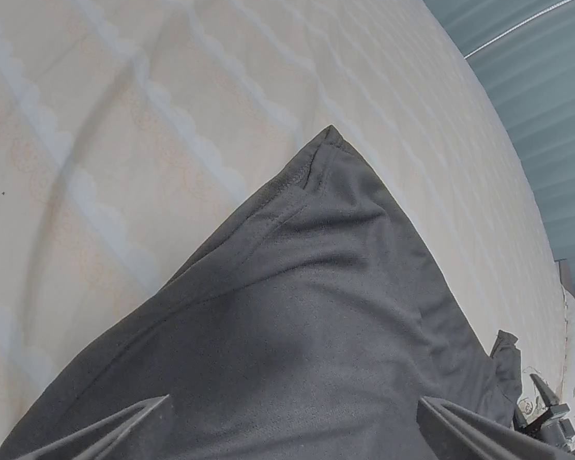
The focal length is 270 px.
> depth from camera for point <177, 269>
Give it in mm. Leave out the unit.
141
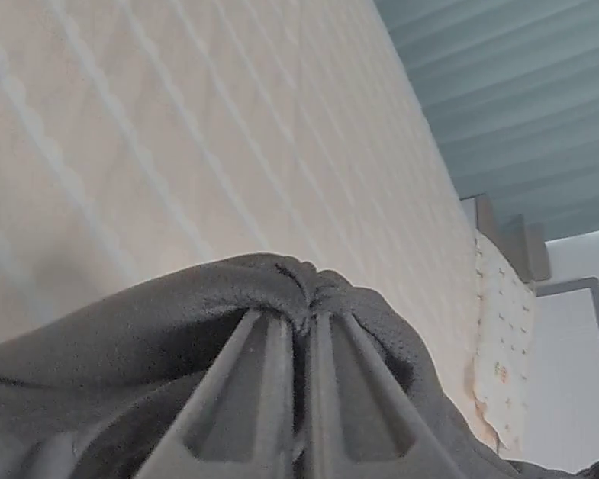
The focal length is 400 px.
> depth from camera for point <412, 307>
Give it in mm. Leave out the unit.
870
